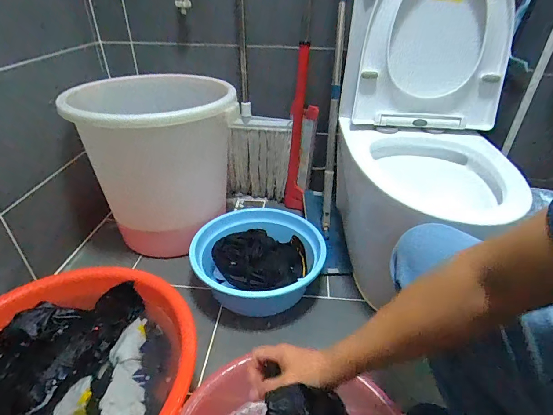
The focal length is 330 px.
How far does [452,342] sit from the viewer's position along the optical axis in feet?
1.338

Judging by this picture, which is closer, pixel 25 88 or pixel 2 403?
pixel 2 403

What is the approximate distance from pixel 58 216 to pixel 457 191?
1.221 meters

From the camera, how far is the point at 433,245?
53.7cm

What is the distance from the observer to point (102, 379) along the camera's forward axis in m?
0.658

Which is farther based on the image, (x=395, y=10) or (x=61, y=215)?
(x=61, y=215)

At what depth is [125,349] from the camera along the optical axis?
2.311 feet

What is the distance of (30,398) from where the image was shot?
1.996 ft

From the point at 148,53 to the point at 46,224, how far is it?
0.716 meters

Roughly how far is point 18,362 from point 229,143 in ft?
3.130

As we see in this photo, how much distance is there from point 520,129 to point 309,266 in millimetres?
739

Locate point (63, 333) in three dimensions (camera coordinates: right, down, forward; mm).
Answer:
(-465, 274, 726)

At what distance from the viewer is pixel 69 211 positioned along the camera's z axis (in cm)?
107.3

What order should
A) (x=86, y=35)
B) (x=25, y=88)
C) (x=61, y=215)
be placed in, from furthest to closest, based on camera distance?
(x=86, y=35)
(x=61, y=215)
(x=25, y=88)

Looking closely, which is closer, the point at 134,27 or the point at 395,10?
the point at 395,10

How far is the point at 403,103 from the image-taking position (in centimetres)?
94.8

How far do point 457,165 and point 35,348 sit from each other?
3.715 ft

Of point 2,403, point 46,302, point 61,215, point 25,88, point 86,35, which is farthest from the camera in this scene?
point 86,35

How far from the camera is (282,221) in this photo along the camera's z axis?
1.101 metres

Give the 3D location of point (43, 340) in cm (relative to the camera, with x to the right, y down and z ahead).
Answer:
(-49.1, 27.9, 70.2)

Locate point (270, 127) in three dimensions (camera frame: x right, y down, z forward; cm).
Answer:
(-2.3, -30.7, 127.5)

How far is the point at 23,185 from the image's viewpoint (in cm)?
90.6

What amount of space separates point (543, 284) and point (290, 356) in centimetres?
31.6
